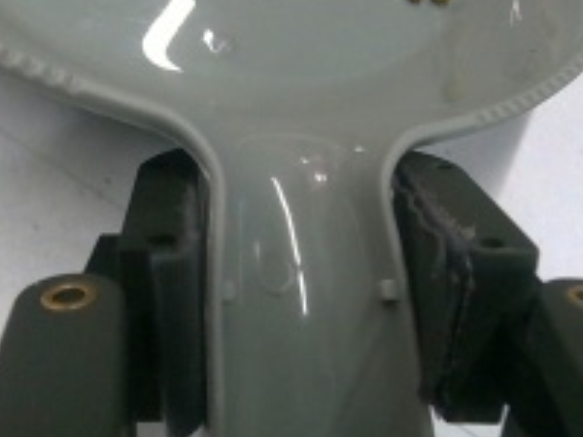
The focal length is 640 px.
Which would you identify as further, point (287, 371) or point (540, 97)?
point (540, 97)

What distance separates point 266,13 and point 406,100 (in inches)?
1.32

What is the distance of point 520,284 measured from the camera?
0.266 feet

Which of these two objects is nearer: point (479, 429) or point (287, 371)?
point (287, 371)

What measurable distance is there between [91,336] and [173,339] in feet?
0.05

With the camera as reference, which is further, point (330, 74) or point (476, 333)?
point (330, 74)

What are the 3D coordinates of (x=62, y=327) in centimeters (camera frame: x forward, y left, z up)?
(7.0, 2.6, -1.3)

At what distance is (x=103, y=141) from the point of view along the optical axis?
0.388ft

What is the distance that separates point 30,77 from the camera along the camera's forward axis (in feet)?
0.29

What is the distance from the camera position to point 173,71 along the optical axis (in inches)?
4.77

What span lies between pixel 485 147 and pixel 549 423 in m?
0.09

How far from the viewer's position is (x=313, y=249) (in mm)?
97

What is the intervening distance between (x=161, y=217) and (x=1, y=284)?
4.0cm

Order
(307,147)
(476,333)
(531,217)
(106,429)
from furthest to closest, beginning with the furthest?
(531,217) > (307,147) > (476,333) > (106,429)

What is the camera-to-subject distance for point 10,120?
0.12m

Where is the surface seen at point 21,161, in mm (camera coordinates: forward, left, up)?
(114, 50, 10)

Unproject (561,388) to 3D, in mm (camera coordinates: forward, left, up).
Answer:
(70, -29, -19)

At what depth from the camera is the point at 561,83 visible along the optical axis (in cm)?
11.9

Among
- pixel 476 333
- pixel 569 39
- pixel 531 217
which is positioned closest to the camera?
pixel 476 333

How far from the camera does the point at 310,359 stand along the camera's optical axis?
8.9cm

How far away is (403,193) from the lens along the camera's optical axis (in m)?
0.10
